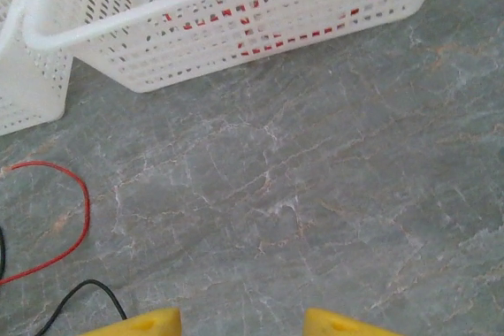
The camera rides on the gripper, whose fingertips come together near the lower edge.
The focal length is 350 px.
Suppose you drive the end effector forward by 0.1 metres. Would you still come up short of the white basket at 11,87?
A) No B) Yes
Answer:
B) Yes
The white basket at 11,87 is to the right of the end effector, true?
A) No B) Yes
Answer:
A) No
